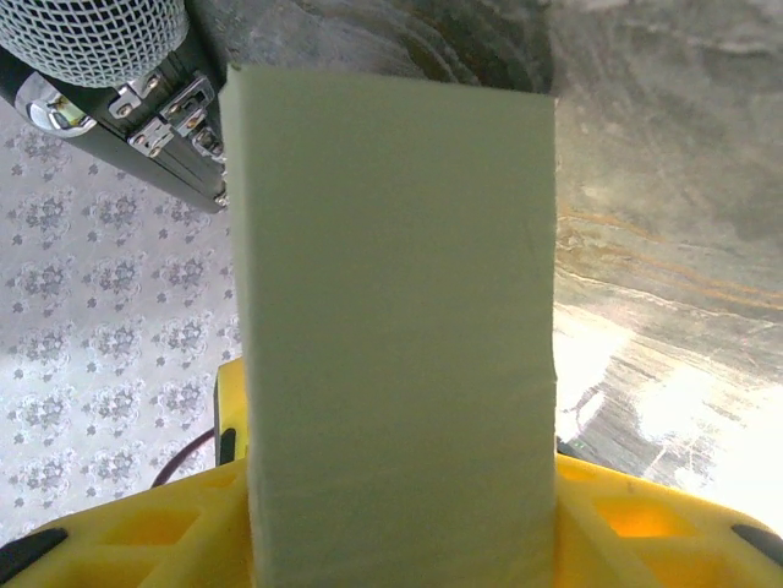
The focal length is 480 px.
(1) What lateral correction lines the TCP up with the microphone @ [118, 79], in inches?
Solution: In the left-right direction, the microphone @ [118, 79] is displaced from the claw by 2.9 inches left.
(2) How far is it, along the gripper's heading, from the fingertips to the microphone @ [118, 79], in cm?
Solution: Looking down the gripper's axis, the fingertips are behind the microphone @ [118, 79] by 7.0 centimetres.
